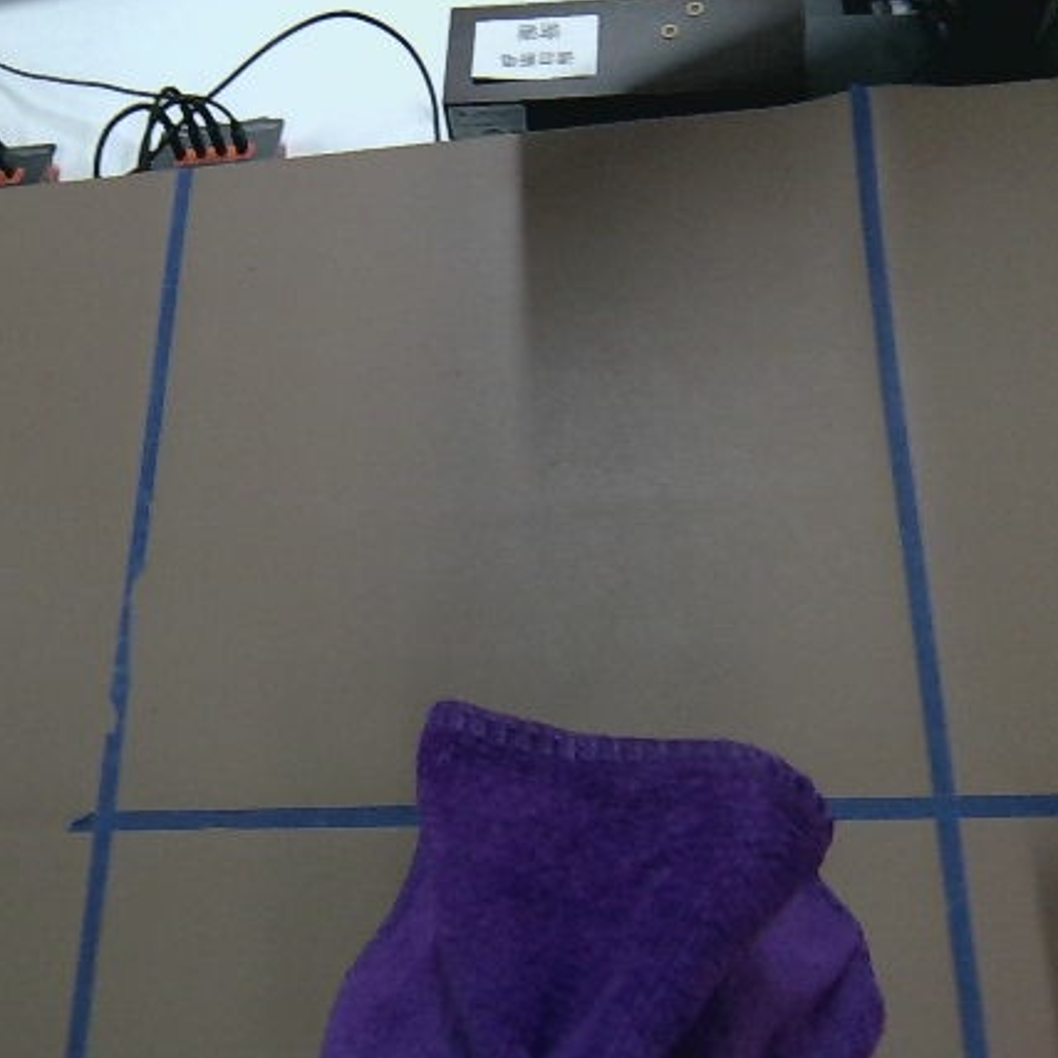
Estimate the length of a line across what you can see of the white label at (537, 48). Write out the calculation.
True span: about 7.9 cm
Endpoints: (473, 51), (594, 46)
Span in pixels = sqrt((594 - 473)^2 + (51 - 46)^2) = 121 px
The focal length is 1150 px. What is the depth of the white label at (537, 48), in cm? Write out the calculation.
Depth = focal length * true span / span in pixels = 1150 * 7.9 / 121 = 75.1 cm
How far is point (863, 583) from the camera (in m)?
0.558
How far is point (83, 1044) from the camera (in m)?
0.541
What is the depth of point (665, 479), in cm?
59.1
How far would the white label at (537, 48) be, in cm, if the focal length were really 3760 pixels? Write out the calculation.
Depth = focal length * true span / span in pixels = 3760 * 7.9 / 121 = 245.5 cm
